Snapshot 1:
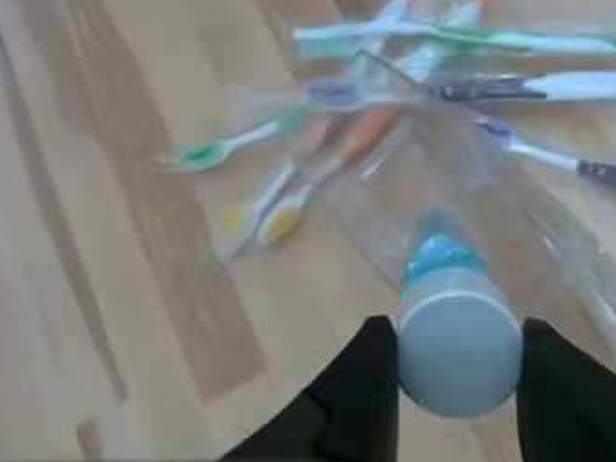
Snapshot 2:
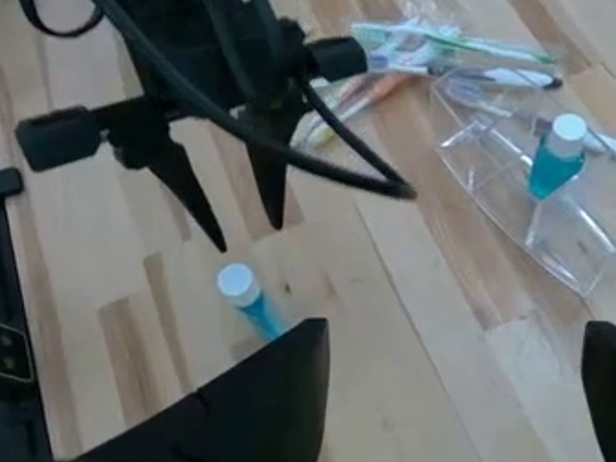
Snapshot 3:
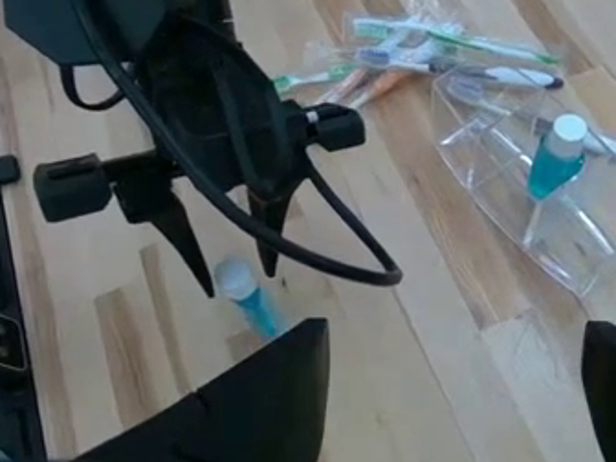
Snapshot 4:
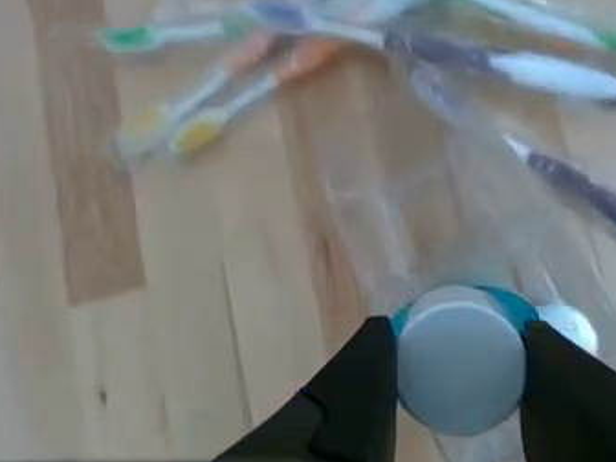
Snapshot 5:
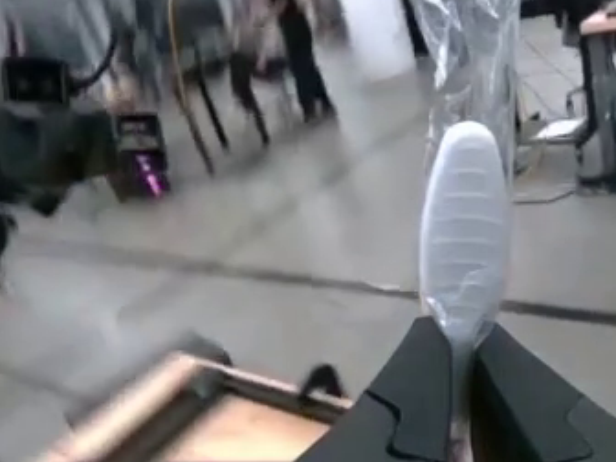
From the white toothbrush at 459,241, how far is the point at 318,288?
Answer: Just about 2.986 metres.
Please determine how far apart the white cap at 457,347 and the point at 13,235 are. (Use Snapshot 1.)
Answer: It comes to 0.399 metres.
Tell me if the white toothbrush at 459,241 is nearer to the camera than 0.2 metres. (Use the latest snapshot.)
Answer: Yes.
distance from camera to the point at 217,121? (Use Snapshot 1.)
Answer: 0.380 metres or so.
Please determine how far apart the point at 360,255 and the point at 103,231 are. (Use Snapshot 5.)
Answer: It's about 2.603 metres.
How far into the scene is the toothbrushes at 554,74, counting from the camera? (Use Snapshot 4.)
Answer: That's 0.254 metres.
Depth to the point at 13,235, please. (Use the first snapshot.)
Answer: Close to 0.431 metres.
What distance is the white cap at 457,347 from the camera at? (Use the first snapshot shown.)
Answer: Around 0.098 metres.
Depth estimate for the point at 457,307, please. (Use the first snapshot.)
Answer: The point at 457,307 sits about 0.098 metres away.
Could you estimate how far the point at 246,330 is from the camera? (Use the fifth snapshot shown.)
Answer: It's 2.917 metres away.
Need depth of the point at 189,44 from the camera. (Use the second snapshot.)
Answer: 0.282 metres from the camera.
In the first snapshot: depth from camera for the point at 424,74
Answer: 0.313 metres.
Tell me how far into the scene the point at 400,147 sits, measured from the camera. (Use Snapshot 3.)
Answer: About 0.507 metres.
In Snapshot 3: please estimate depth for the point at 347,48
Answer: Somewhere near 0.564 metres.
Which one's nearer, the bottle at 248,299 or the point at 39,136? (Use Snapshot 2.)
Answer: That's the point at 39,136.
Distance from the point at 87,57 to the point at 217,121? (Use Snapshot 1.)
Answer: My estimate is 0.118 metres.
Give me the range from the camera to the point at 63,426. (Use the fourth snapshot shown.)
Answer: Depth: 0.324 metres.
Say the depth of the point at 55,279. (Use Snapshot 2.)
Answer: Estimated at 0.517 metres.
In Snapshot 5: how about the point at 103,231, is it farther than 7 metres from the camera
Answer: No.
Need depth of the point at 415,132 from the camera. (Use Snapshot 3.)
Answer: I'd say 0.511 metres.
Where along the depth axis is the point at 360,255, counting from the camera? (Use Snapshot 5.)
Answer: The depth is 3.241 metres.
